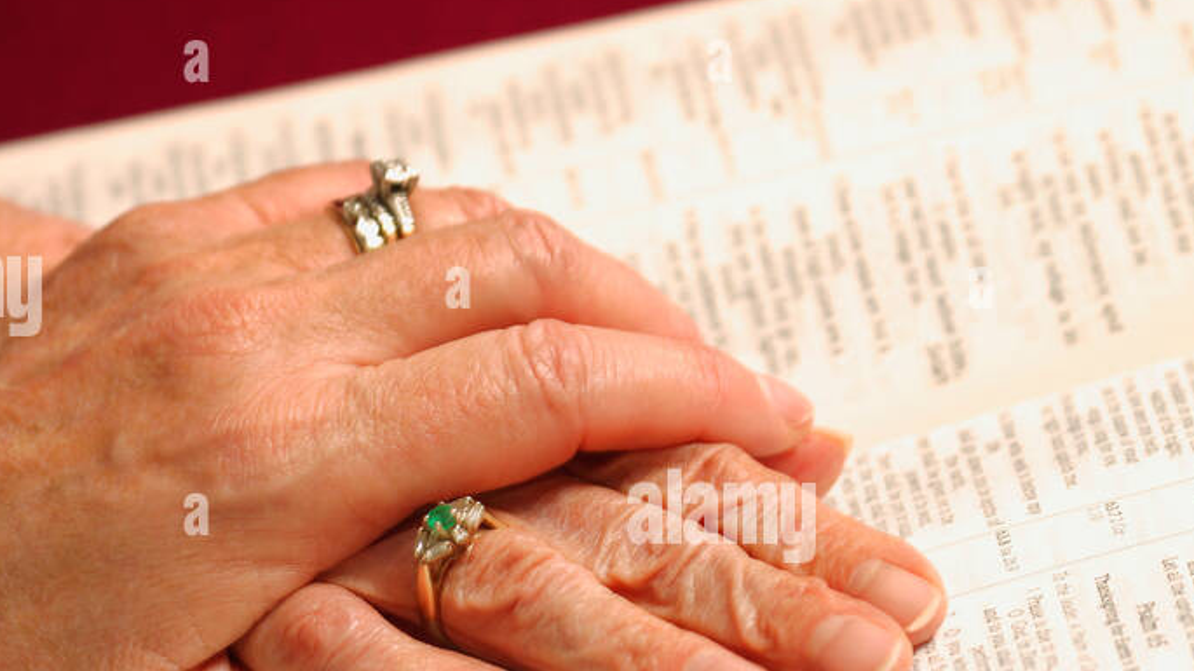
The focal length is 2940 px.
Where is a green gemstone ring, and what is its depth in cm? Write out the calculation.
Pixel: (443, 551)
Opposite edges: (424, 626), (464, 495)
Span in the image = sqrt((464 - 424)**2 + (626 - 495)**2) = 137 px
Physical span ~ 2.0 cm
Distance from the camera = focal length * physical span / span in the image = 2940 * 2.0 / 137 = 42.9 cm
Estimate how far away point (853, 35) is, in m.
0.509
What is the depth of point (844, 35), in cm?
50.9
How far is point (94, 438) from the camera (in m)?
0.434
